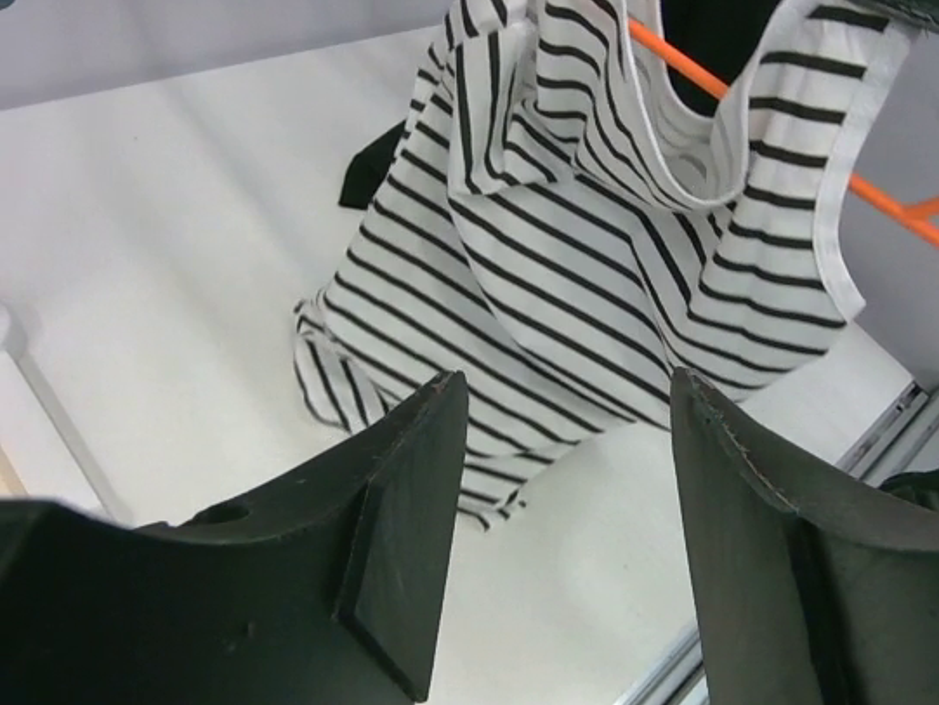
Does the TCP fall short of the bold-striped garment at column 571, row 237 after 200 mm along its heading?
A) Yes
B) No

B)

